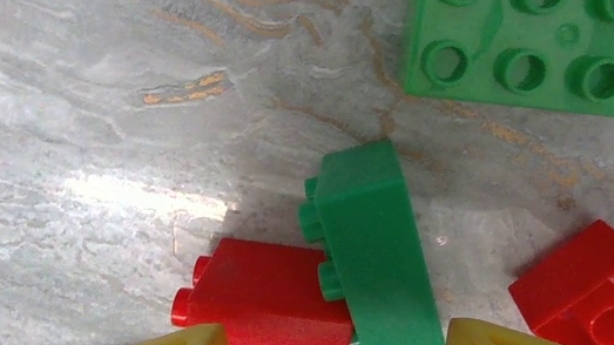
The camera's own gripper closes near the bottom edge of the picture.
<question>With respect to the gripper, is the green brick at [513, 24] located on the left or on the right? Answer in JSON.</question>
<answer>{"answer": "right"}</answer>
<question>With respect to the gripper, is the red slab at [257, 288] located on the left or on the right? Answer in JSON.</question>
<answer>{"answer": "left"}</answer>
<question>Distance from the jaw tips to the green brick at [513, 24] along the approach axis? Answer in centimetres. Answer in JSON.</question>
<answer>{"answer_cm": 2.8}</answer>
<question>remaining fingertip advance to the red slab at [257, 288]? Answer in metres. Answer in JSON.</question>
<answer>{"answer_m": 0.021}</answer>
